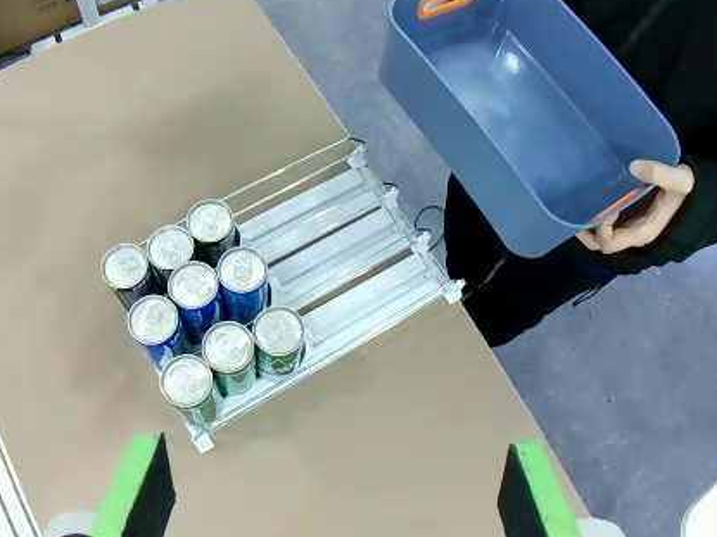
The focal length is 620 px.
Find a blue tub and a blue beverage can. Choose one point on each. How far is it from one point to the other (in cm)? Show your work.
Blue tub: at (520, 99), depth ≈ 62.7 cm
Blue beverage can: at (244, 271), depth ≈ 63.0 cm
Gap in the image plane ≈ 34.8 cm
Depth gap = 63.0 - 62.7 = 0.3 cm
Straight-line distance = √(gap in the image plane² + depth gap²) = √(34.8² + 0.3²) = 34.8 cm
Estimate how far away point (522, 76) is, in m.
0.63
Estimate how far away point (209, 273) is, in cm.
62.7
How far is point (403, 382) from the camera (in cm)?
74.4
